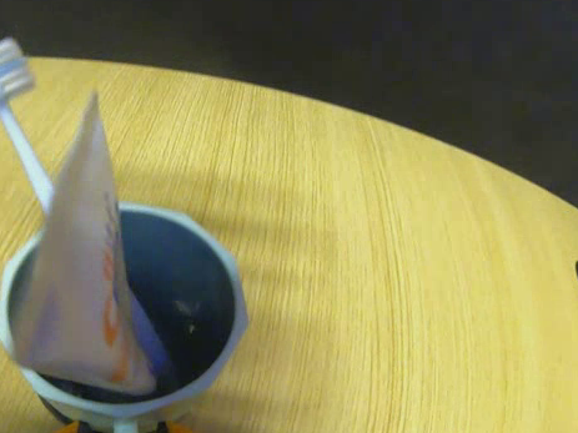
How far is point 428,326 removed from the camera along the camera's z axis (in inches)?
10.74

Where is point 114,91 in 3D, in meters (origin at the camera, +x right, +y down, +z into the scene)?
(-0.155, -0.140, 0.341)

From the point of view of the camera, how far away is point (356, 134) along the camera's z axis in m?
0.385

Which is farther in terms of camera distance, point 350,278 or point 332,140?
point 332,140

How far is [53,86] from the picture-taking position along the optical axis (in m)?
0.328

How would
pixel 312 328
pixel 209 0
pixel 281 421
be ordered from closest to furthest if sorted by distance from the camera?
pixel 281 421 < pixel 312 328 < pixel 209 0

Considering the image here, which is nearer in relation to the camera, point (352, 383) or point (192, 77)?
point (352, 383)

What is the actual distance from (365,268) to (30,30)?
0.391 metres

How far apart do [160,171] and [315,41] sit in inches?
7.59

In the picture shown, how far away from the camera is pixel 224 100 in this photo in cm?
36.6

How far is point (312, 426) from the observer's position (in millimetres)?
204

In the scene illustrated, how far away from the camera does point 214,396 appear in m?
0.198

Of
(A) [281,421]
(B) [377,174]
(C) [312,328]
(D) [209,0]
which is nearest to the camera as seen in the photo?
(A) [281,421]

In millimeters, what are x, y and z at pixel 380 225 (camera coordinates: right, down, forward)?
(74, 6, 317)

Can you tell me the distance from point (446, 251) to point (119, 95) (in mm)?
330

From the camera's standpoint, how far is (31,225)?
0.230 metres

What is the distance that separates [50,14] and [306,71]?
0.248 meters

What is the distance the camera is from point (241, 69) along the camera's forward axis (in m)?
0.362

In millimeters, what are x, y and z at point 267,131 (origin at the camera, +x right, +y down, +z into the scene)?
(-15, -84, 351)

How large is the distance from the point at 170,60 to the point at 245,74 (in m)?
0.073

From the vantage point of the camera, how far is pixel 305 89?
379 millimetres

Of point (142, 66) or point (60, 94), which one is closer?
point (60, 94)

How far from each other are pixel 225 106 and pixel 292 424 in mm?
299
